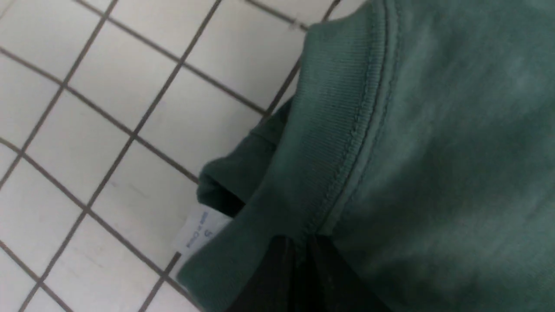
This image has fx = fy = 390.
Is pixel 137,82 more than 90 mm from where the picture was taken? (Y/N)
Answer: Y
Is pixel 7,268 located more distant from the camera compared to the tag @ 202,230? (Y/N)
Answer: Y
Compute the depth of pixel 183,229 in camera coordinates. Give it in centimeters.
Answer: Around 15.8 cm
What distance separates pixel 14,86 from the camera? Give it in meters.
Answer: Around 0.181 m
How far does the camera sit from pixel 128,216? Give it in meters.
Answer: Around 0.166 m
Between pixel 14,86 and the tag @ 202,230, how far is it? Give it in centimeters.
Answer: Around 11.3 cm
